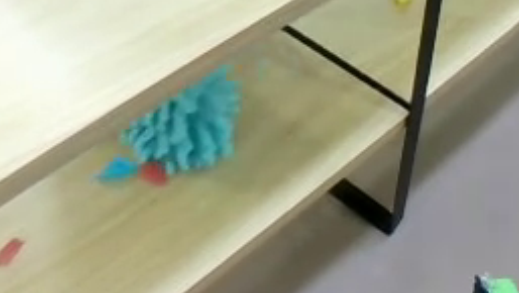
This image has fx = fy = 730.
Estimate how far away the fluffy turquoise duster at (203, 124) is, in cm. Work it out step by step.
Real span ~ 8.3 cm
Edge pixels: (144, 162), (240, 102)
Span in the image = sqrt((240 - 144)**2 + (162 - 102)**2) = 113 px
Depth = focal length * real span / span in the image = 730 * 8.3 / 113 = 53.6 cm
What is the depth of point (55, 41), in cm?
35.9
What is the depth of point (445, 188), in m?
0.715
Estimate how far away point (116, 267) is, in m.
0.475
